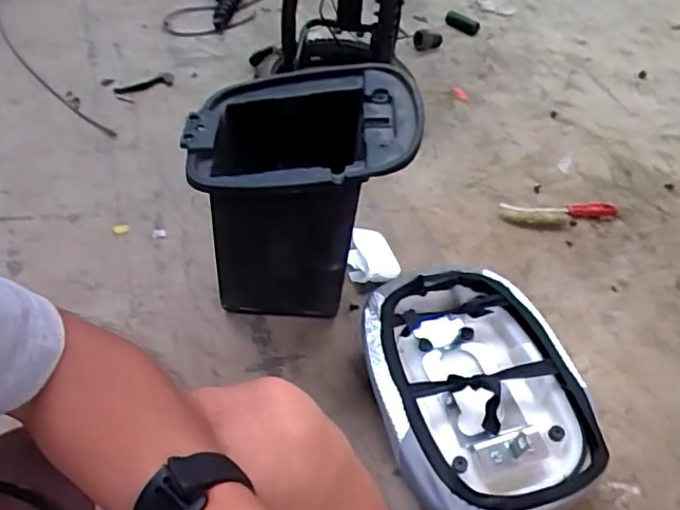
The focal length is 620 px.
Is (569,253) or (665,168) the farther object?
(665,168)

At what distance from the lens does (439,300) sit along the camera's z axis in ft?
2.968

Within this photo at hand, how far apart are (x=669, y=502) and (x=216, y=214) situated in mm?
699

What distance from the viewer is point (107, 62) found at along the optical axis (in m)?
1.307

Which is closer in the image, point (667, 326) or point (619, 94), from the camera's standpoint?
point (667, 326)

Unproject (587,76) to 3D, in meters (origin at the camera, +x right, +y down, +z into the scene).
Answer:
(0.570, -0.411, 1.420)

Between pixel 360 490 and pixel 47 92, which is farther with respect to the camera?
pixel 47 92

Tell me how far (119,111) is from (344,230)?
2.164ft

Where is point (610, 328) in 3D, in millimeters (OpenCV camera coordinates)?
(435, 118, 990)

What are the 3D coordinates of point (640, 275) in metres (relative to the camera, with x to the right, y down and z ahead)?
(0.523, 0.036, 1.074)

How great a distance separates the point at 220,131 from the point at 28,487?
0.541 metres

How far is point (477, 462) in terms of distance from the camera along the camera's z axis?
761 millimetres

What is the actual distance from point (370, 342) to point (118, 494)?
1.615 feet

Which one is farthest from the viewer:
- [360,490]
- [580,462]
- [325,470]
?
[580,462]

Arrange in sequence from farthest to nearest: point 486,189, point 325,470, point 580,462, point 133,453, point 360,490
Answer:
1. point 486,189
2. point 580,462
3. point 360,490
4. point 325,470
5. point 133,453

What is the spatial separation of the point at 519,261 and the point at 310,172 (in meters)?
0.517

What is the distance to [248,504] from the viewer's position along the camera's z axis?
306mm

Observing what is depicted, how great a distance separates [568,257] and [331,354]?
46.7cm

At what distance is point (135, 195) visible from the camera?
108.2 cm

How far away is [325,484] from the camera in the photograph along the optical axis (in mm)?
415

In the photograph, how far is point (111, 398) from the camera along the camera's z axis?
1.169 ft

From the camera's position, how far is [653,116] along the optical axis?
54.30 inches

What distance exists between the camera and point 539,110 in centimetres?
130.4
